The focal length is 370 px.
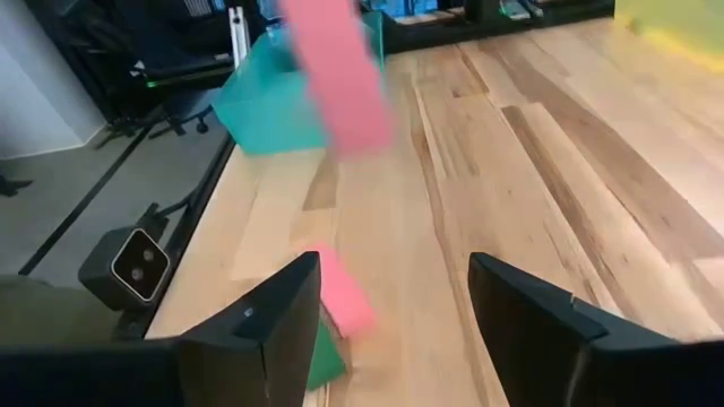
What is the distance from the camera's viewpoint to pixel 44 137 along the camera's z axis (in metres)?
2.69

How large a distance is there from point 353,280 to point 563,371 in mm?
207

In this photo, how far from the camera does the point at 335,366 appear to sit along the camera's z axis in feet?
0.68

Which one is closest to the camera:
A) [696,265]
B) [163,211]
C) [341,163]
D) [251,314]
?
[251,314]

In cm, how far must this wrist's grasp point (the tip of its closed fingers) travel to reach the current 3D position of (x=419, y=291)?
14.9

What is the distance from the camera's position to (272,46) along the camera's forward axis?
0.57 metres

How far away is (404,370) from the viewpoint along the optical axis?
212 millimetres

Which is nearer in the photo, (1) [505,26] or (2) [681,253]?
(2) [681,253]

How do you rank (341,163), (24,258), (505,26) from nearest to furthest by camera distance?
(341,163) < (505,26) < (24,258)

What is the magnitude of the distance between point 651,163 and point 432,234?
197 mm

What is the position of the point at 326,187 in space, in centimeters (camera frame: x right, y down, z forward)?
(-4.2, -1.6, 35.5)

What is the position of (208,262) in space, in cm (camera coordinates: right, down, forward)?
(-13.4, 4.9, 30.5)

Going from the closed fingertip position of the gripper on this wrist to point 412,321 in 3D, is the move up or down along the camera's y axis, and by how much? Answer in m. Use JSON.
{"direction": "down", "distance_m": 0.057}

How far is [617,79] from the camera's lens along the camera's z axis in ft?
1.36

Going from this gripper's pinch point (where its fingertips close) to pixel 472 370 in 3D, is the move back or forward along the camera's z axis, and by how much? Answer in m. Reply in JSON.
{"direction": "forward", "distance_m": 0.097}

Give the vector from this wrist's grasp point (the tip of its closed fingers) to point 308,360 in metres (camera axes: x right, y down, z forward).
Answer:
(-0.025, 0.019, -0.021)

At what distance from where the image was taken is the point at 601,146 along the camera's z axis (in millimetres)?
333

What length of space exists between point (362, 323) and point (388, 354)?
26 millimetres

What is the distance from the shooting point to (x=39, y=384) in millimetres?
36

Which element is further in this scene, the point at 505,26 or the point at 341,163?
the point at 505,26

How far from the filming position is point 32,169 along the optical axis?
8.441ft

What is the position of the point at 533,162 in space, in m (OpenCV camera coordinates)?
(0.148, -0.037, 0.332)

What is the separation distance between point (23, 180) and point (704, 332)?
133.64 inches

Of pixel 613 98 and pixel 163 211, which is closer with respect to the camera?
pixel 163 211

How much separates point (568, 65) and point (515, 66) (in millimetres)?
63

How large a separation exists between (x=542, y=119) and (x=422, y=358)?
0.29 m

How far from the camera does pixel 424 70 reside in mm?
520
